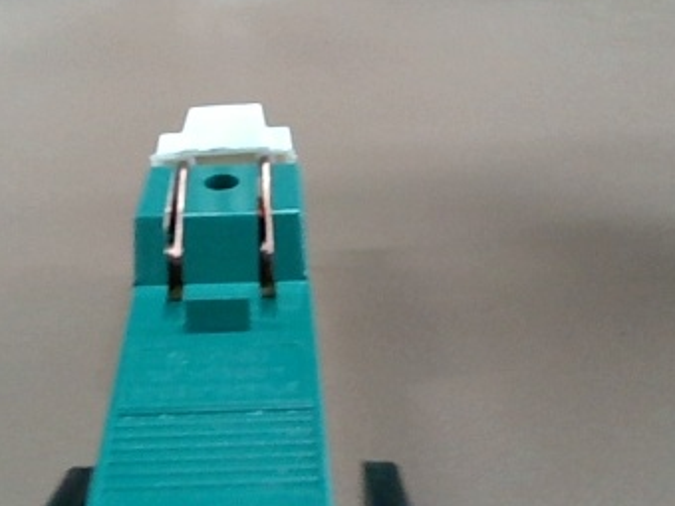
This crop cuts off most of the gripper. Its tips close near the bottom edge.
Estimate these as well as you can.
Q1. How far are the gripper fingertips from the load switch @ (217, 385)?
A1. That's about 30 millimetres.

